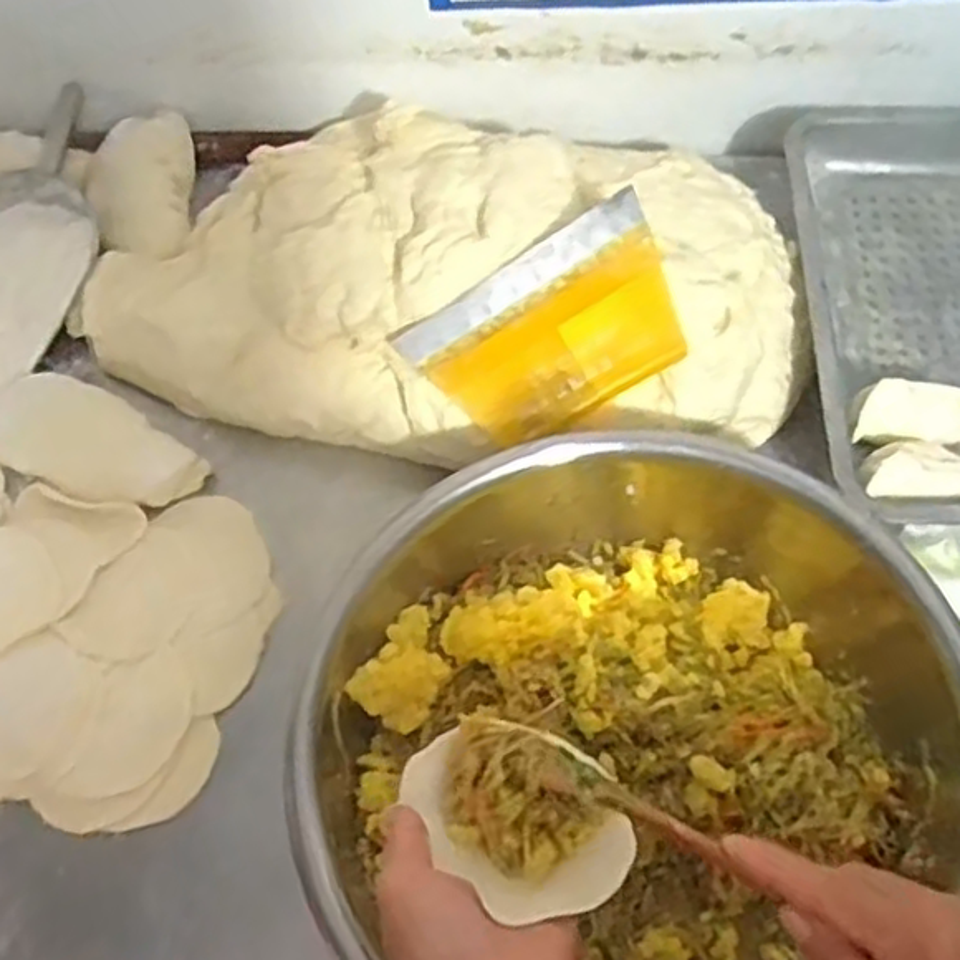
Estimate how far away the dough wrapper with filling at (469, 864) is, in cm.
47.3
